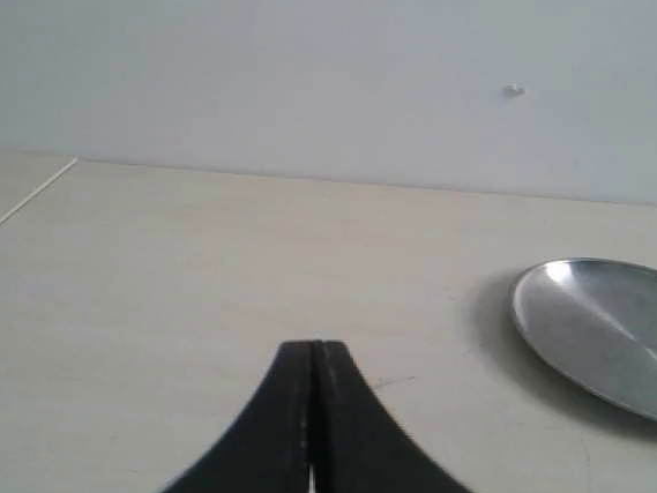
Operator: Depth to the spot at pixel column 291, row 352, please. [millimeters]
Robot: 109 millimeters or so.
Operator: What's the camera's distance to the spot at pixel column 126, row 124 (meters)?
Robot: It's about 0.681 meters away.
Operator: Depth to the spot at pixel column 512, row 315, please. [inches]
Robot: Close to 17.9 inches.
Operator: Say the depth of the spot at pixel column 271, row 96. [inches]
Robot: It's 25.5 inches away.
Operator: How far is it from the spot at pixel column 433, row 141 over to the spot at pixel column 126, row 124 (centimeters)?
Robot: Estimated: 36.9 centimeters.
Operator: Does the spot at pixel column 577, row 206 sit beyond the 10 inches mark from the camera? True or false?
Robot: true
